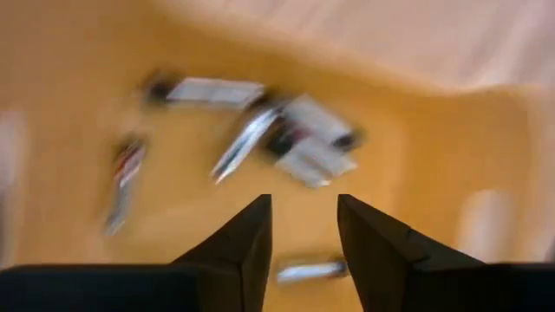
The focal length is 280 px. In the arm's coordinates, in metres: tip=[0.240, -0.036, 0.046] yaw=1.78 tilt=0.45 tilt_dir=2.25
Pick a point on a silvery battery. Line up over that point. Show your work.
Silvery battery: at (226, 94)
Spot straight below the gripper: (259, 178)
Error right in the image ≈ -0.018 m
Error up in the image ≈ 0.047 m
Image right, in the arm's axes = (cos(yaw), sin(yaw)) = (cos(1.78), sin(1.78)) = (-0.208, 0.978)
Image up, in the arm's axes = (-sin(yaw), cos(yaw)) = (-0.978, -0.208)
Move = error right · image right + error up · image up = -0.018 · (-0.208, 0.978) + 0.047 · (-0.978, -0.208) = (-0.042, -0.027) m
Target = tip + move = (0.240, -0.036) + (-0.042, -0.027) = (0.198, -0.063) m
Length of the move = √((-0.042)² + (-0.027)²) = 0.050 m
Lined up before moving (within 0.02 m)? 0.050 ≥ 0.02, so no
